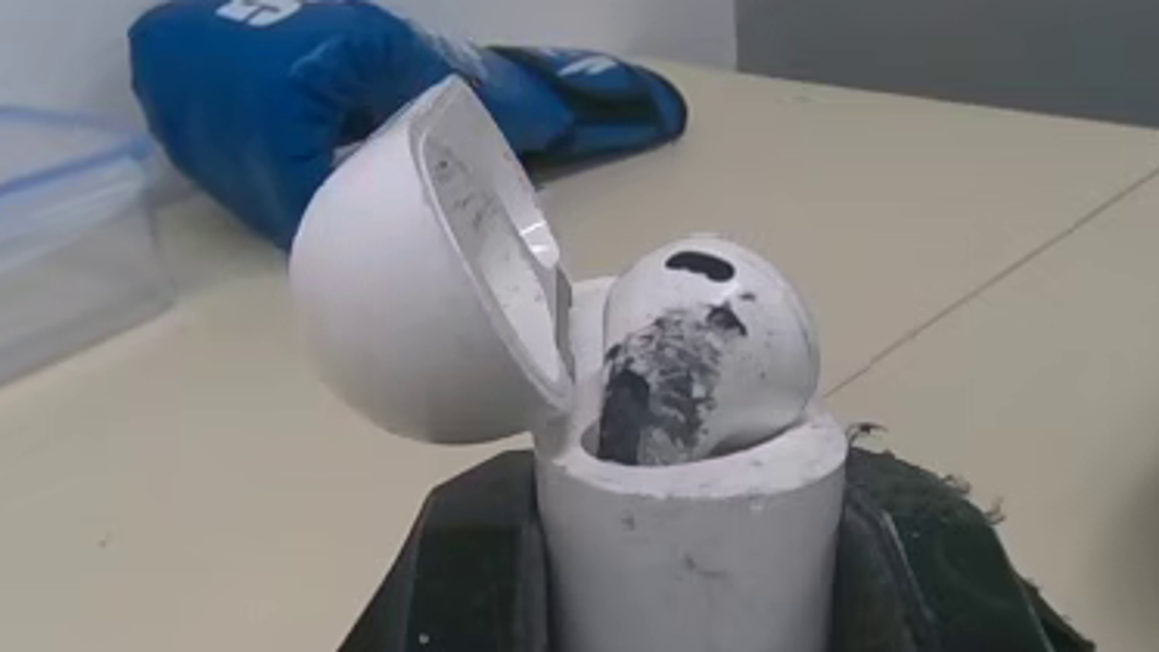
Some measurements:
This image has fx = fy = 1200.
how wide would u say the earbud located at (713,355) is
(in cm)
Answer: The breadth of the earbud located at (713,355) is about 1.4 cm.
